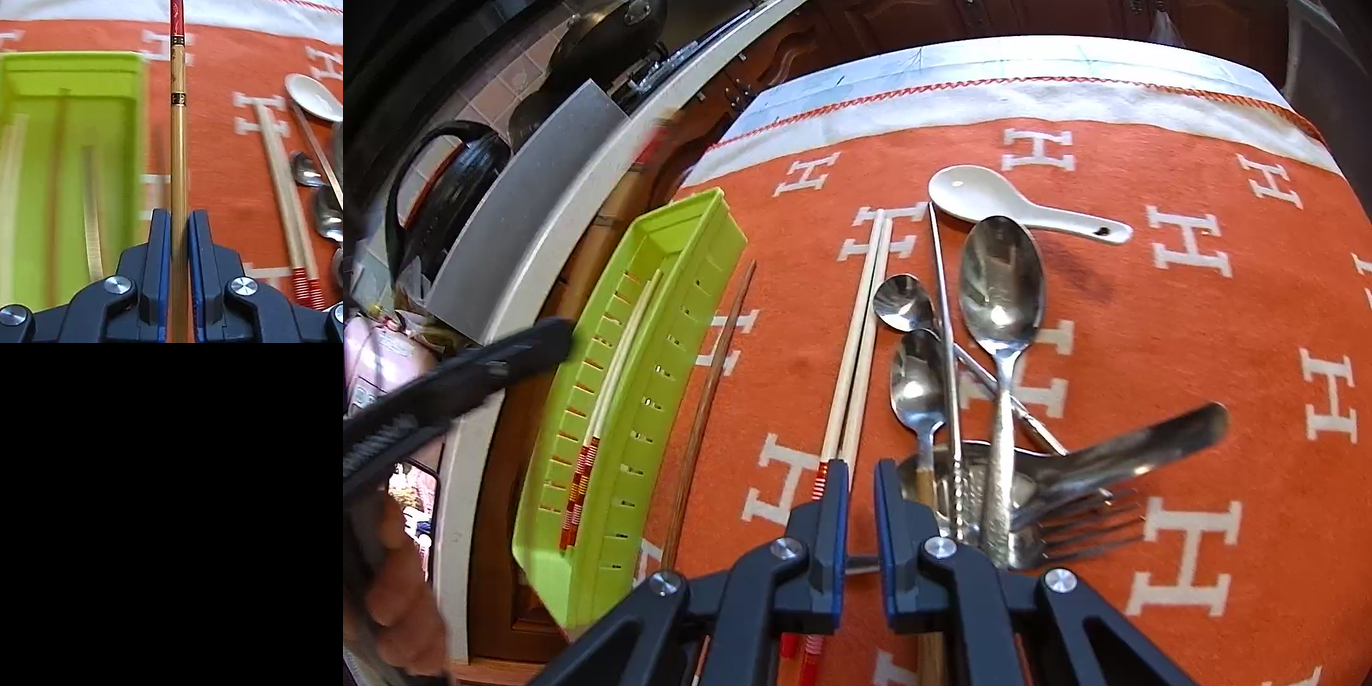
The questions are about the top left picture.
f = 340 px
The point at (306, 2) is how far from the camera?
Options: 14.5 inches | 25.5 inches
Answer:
14.5 inches
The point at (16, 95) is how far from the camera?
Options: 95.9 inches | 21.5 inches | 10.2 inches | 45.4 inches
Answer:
10.2 inches
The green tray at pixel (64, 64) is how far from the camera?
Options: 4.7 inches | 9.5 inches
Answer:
9.5 inches
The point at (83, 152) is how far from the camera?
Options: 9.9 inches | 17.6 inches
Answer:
9.9 inches
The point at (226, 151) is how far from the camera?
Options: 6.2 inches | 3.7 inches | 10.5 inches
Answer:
10.5 inches
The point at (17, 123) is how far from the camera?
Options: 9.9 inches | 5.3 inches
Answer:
9.9 inches
